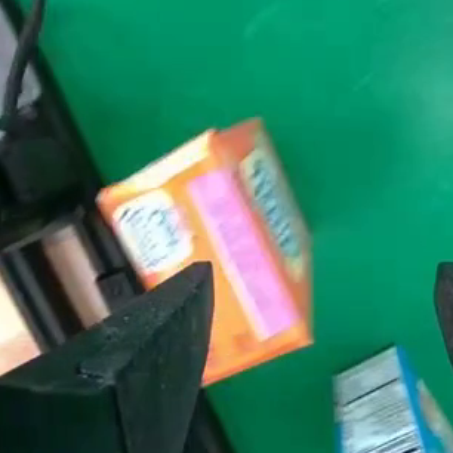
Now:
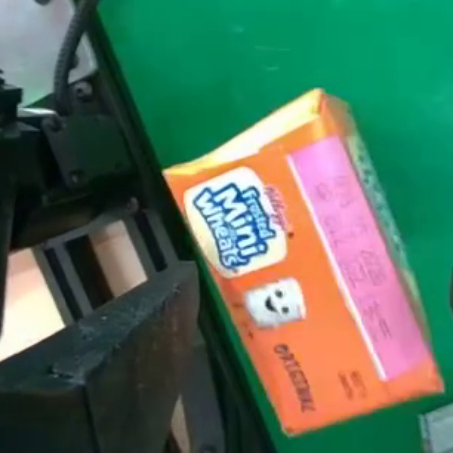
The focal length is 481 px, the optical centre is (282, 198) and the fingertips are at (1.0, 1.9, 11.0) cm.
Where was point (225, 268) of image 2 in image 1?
[147, 266]
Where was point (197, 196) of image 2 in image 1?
[124, 212]
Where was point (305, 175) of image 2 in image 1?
[201, 197]
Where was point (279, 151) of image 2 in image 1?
[180, 181]
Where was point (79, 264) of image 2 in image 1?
[33, 265]
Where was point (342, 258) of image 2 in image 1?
[231, 254]
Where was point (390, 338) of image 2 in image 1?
[267, 308]
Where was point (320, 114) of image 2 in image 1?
[212, 151]
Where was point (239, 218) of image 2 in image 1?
[154, 229]
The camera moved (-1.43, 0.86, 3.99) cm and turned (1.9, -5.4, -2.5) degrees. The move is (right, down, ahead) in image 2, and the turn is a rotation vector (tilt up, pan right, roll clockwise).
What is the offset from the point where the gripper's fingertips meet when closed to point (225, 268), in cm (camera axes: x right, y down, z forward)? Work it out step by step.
In image 1: (147, 266)
Lens distortion: small
With the camera's turn undone = (147, 266) rotated by (-1.9, 5.4, 2.5) degrees = (191, 276)
Disparity in x = 191 - 225 = -34 px
Pixels from centre = 191 - 282 = -91 px
Depth = (focal length * move right - pixels from centre * move ahead) / disparity = (481 * (-1.43) - (-91) * 3.99) / (-34) = (-687.83 - (-363.09)) / (-34) = -324.74 / (-34) = 9.6 cm
Right of the camera = (x - centre x) * depth / focal length = (225 - 282) * 9.6 / 481 = -1.1 cm
Down from the camera = (y - centre y) * depth / focal length = (268 - 198) * 9.6 / 481 = 1.4 cm
Offset = (right, down, depth) - fingertips = (-1.1, 1.4, 9.6) - (1.0, 1.9, 11.0) = (-2.1, -0.5, -1.4) cm
Would closing now pinch that exact spot? maybe
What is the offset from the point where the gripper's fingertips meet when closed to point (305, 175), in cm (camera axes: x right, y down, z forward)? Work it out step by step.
In image 1: (201, 197)
Lens distortion: small
With the camera's turn undone = (201, 197) rotated by (-1.9, 5.4, 2.5) degrees = (247, 210)
Disparity in x = 247 - 305 = -58 px
Pixels from centre = 247 - 282 = -35 px
Depth = (focal length * move right - pixels from centre * move ahead) / disparity = (481 * (-1.43) - (-35) * 3.99) / (-58) = (-687.83 - (-139.65)) / (-58) = -548.18 / (-58) = 9.5 cm
Right of the camera = (x - centre x) * depth / focal length = (305 - 282) * 9.5 / 481 = 0.5 cm
Down from the camera = (y - centre y) * depth / focal length = (175 - 198) * 9.5 / 481 = -0.5 cm
Offset = (right, down, depth) - fingertips = (0.5, -0.5, 9.5) - (1.0, 1.9, 11.0) = (-0.5, -2.4, -1.5) cm
Would closing now pinch that exact spot? no
